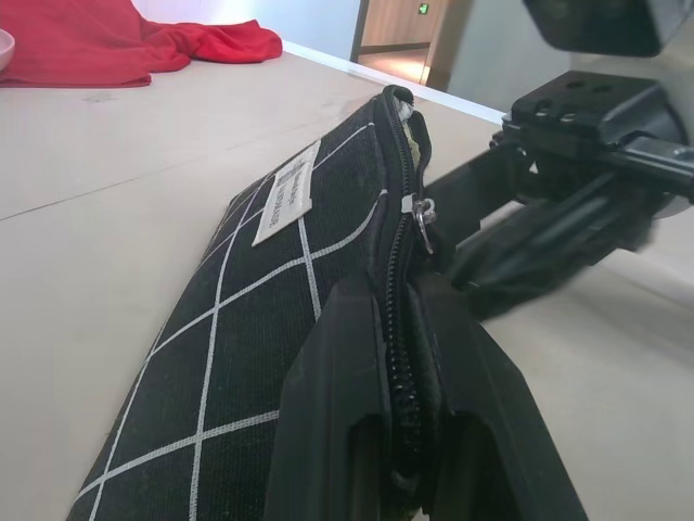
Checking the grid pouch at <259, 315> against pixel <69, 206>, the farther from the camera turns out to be pixel <69, 206>.
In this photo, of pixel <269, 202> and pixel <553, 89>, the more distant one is pixel <269, 202>.
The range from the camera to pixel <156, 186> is 282 millimeters.
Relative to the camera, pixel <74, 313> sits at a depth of 181 millimeters.
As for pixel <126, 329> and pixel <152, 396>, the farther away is pixel <126, 329>.
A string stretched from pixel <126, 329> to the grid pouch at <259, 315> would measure 89 millimeters.
